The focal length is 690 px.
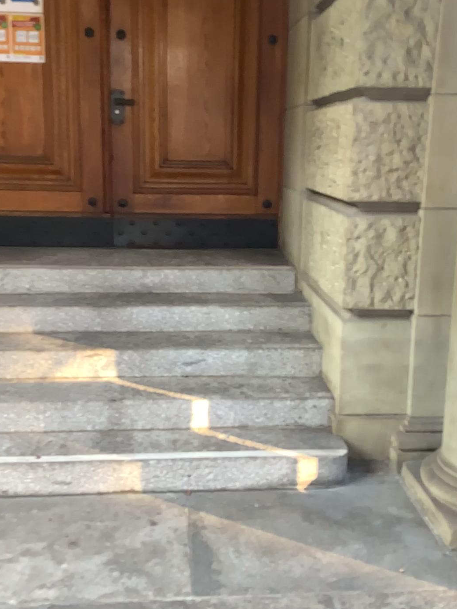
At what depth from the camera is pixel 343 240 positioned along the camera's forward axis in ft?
10.8

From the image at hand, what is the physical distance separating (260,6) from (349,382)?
2630 millimetres

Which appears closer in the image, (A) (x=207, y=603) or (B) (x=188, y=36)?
(A) (x=207, y=603)

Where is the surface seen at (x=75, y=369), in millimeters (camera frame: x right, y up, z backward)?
(-787, -333, -3590)

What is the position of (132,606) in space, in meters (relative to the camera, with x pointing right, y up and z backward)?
(-0.32, -1.00, -2.35)

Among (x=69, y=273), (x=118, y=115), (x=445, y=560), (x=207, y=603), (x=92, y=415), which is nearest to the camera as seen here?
(x=207, y=603)

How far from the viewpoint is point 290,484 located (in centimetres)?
315

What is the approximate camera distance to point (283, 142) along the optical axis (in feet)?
15.1

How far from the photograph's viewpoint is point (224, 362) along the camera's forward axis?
146 inches

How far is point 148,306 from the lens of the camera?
13.2 ft

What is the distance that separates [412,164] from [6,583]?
93.6 inches

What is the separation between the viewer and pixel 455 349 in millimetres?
2849

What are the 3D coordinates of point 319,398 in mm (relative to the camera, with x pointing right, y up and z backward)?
(465, -479, -3540)

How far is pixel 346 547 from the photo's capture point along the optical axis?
2719 millimetres

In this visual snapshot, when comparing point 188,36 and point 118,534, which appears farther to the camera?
point 188,36

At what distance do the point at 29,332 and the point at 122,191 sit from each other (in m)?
1.37

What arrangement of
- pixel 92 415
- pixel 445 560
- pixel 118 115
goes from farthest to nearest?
pixel 118 115
pixel 92 415
pixel 445 560

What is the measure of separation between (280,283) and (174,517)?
5.82ft

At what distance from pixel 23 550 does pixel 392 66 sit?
2536 mm

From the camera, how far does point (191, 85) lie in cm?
458

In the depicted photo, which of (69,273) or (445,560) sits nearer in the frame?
(445,560)

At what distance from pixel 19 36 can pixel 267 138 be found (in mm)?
1763

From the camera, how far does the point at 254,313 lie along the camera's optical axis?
156 inches
